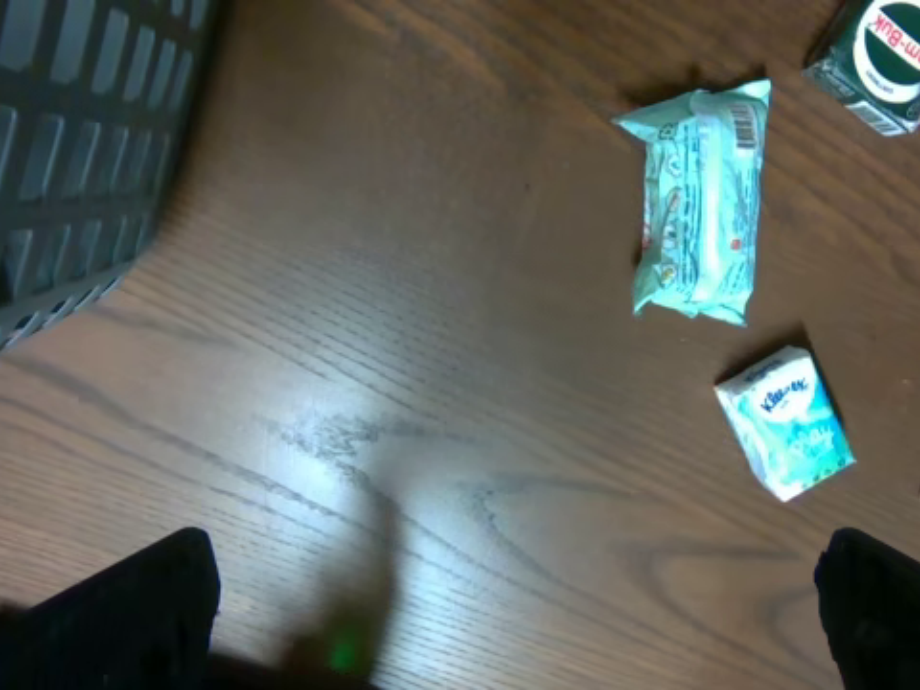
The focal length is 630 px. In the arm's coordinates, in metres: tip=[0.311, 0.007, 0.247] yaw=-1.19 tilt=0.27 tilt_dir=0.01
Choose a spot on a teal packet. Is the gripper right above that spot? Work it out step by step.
Teal packet: at (702, 131)
Going straight down, the gripper lands at: (465, 314)
Offset right in the picture ≈ 0.114 m
Offset up in the picture ≈ 0.094 m
Picture right, in the arm's axes = (cos(yaw), sin(yaw)) = (cos(-1.19), sin(-1.19)) = (0.372, -0.928)
Picture up, in the arm's axes = (-sin(yaw), cos(yaw)) = (0.928, 0.372)
Move = offset right · picture right + offset up · picture up = 0.114 · (0.372, -0.928) + 0.094 · (0.928, 0.372) = (0.130, -0.071) m
Target = tip + move = (0.311, 0.007) + (0.130, -0.071) = (0.441, -0.064) m
Length of the move = √(0.130² + (-0.071)²) = 0.148 m
Lined up (within 0.02 m)? 0.148 ≥ 0.02, so no
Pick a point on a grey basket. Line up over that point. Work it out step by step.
Grey basket: at (45, 85)
Going straight down, the gripper lands at: (465, 314)
Offset right in the picture ≈ -0.118 m
Offset up in the picture ≈ 0.088 m
Picture right, in the arm's axes = (cos(yaw), sin(yaw)) = (cos(-1.19), sin(-1.19)) = (0.372, -0.928)
Picture up, in the arm's axes = (-sin(yaw), cos(yaw)) = (0.928, 0.372)
Move = offset right · picture right + offset up · picture up = -0.118 · (0.372, -0.928) + 0.088 · (0.928, 0.372) = (0.038, 0.142) m
Target = tip + move = (0.311, 0.007) + (0.038, 0.142) = (0.349, 0.149) m
Length of the move = √(0.038² + 0.142²) = 0.147 m
Lined up before moving (within 0.02 m)? 0.147 ≥ 0.02, so no
